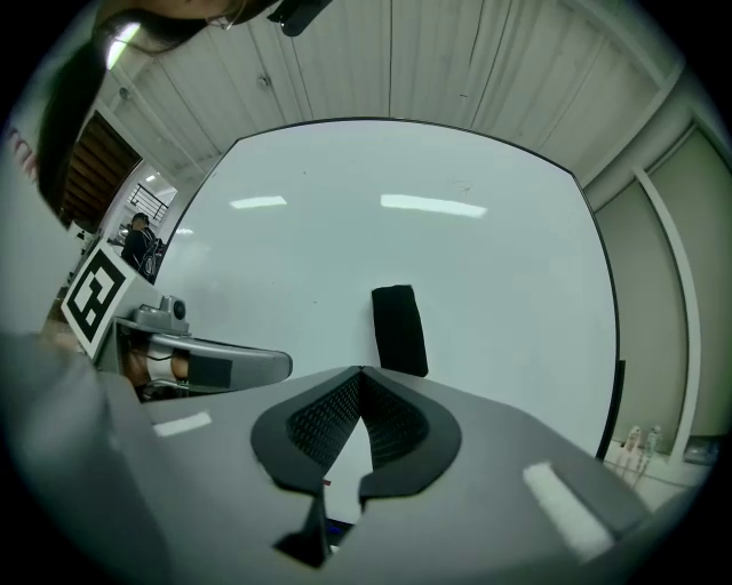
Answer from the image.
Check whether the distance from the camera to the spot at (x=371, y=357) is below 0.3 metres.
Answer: Yes
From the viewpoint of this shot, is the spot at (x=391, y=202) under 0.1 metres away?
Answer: No
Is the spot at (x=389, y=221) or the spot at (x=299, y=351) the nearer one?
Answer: Going with the spot at (x=299, y=351).
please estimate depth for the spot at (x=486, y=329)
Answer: Roughly 0.207 metres from the viewpoint.
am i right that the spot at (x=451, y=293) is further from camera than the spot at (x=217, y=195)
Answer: No
